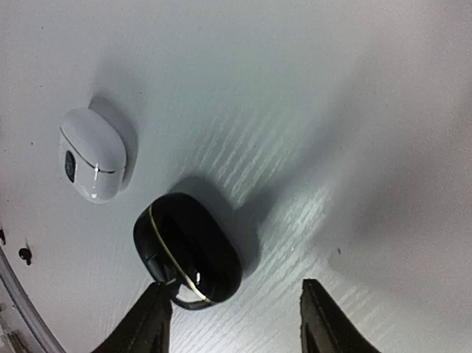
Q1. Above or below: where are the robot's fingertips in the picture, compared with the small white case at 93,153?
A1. Below.

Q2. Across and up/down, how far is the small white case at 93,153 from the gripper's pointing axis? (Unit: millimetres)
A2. Left by 71 millimetres / up by 25 millimetres.

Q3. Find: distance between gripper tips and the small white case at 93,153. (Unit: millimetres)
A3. Approx. 97 millimetres.

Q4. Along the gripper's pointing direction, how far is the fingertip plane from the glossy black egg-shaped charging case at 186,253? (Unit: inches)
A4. Approx. 0.8 inches.

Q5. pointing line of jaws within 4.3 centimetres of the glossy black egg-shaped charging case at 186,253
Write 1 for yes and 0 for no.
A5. 1

